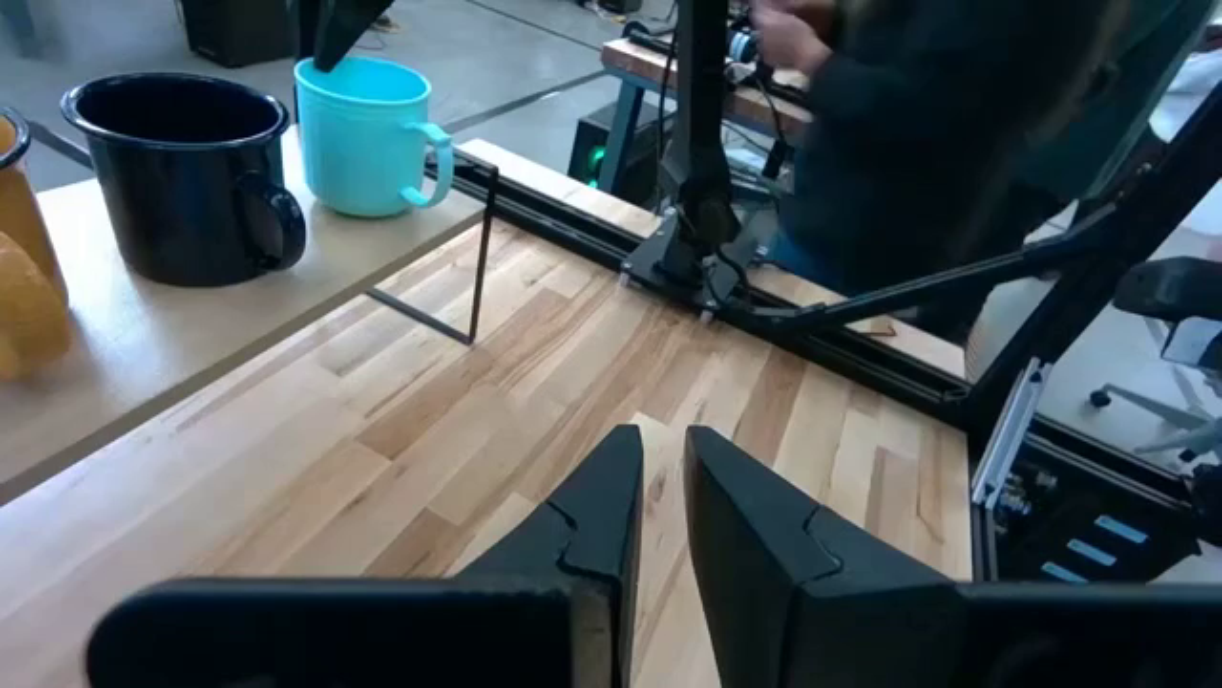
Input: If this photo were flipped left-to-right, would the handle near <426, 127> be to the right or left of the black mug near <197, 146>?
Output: Left
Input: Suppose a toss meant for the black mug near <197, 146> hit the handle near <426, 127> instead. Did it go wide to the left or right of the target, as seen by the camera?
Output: Right
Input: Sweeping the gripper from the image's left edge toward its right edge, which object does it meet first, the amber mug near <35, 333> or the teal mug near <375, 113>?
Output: The amber mug
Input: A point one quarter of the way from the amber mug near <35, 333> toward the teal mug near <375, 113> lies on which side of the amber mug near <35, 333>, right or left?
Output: Right
